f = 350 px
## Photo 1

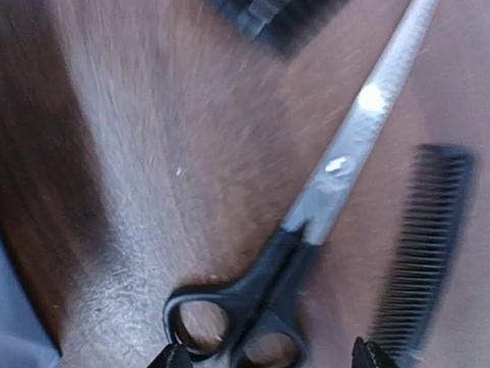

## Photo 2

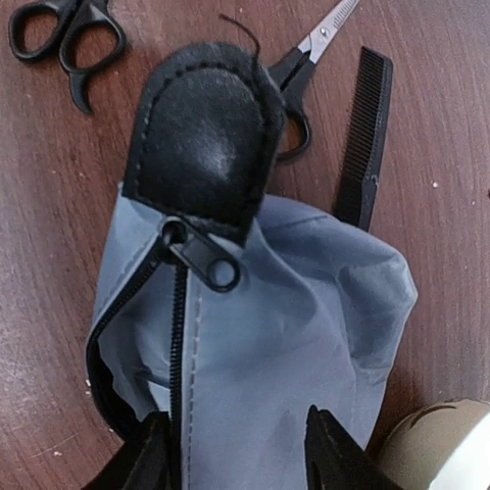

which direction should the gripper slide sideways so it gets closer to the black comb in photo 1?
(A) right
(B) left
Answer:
A
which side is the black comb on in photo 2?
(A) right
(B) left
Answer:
A
